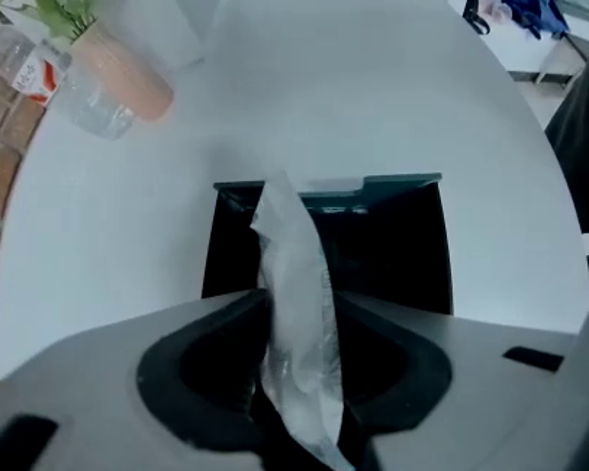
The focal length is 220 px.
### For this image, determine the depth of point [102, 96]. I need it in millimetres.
167 mm

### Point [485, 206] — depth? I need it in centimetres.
14.7 cm

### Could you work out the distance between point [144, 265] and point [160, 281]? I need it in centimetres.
2.4 cm

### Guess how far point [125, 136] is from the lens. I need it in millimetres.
211 mm

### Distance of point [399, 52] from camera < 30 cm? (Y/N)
Y

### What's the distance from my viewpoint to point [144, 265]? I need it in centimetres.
18.3 cm

